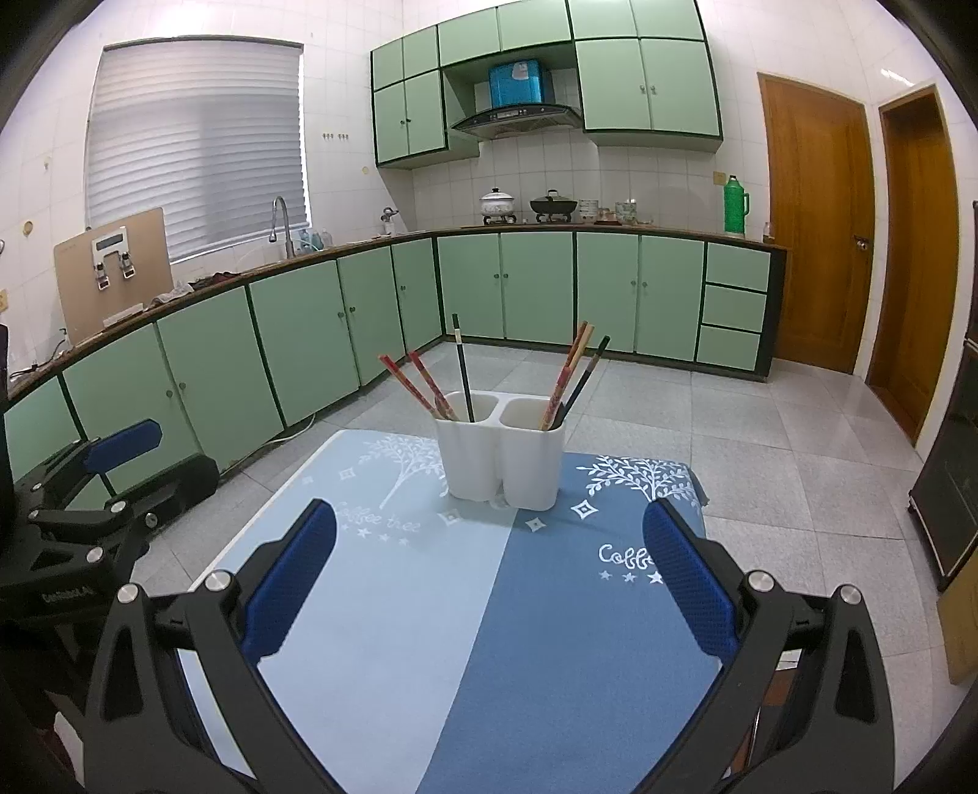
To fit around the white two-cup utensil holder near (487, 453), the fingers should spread 14 centimeters.
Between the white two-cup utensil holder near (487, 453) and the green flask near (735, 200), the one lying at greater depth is the green flask.
